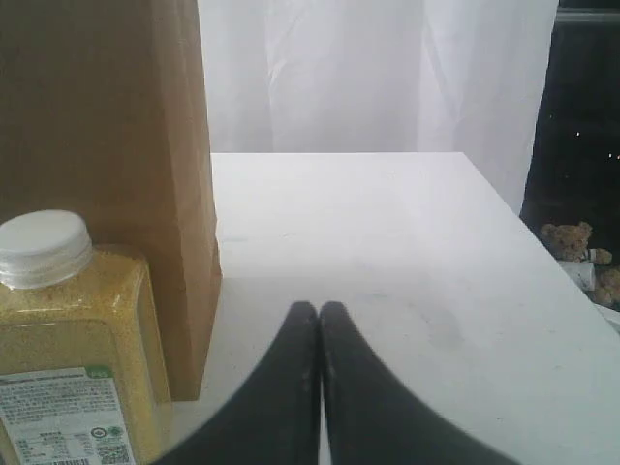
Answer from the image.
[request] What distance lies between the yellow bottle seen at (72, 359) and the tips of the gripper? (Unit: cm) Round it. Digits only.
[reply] 17
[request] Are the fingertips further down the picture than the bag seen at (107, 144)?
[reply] yes
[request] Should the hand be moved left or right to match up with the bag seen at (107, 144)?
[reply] left
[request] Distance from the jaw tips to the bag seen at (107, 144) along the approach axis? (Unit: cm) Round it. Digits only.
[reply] 14
